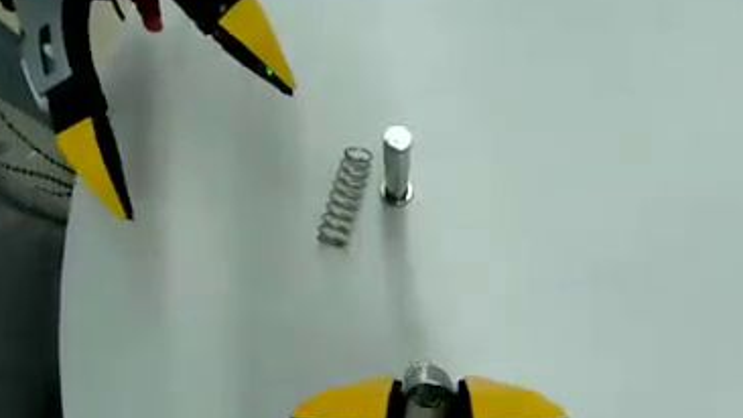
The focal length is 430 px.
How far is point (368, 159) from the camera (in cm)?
22.5
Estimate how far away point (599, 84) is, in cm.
26.7
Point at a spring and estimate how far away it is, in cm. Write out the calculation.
Pixel: (354, 169)
Edge pixels: (329, 245), (362, 148)
Apparent size = √((362 - 329)² + (245 - 148)²) = 102 px
Physical size ≈ 5.5 cm
Depth = focal length × physical size / apparent size = 430 × 5.5 / 102 = 23.2 cm
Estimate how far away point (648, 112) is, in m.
0.261
